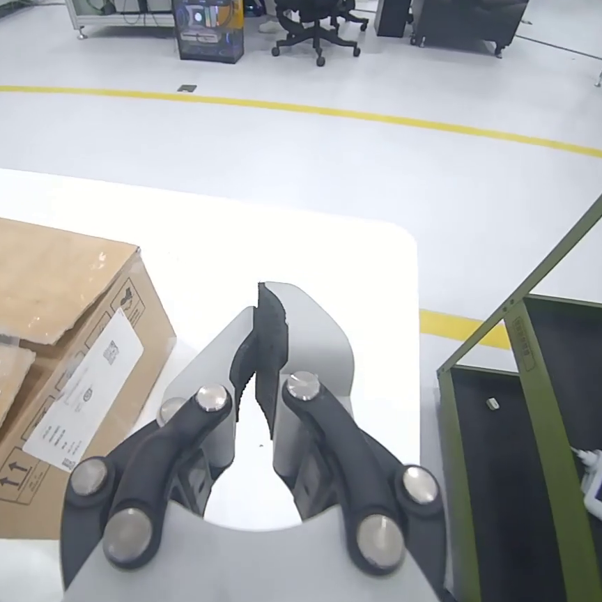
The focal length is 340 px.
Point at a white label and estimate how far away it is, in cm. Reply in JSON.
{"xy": [62, 435], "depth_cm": 25.9}
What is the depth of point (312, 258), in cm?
50.5
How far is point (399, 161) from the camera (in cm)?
170.5
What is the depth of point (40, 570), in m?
0.30
